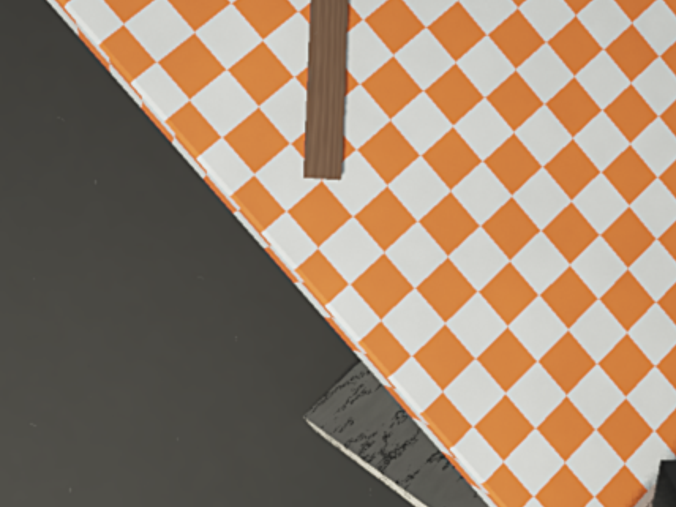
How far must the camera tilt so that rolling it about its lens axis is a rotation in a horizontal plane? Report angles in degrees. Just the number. 13
